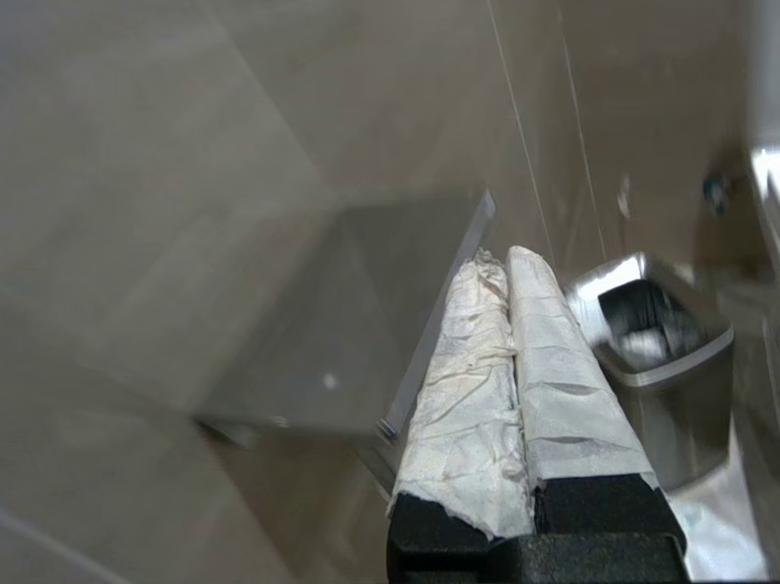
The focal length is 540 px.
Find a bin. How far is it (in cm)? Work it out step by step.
Location: (659, 334)
Edge pixels: (621, 259), (724, 459)
Size in the image = √((724 - 621)² + (459 - 259)²) = 225 px
Physical size ≈ 35.6 cm
Depth = focal length × physical size / size in the image = 540 × 35.6 / 225 = 85.4 cm
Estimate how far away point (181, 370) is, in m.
0.235
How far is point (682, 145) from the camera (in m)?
1.003
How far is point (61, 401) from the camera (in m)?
0.190
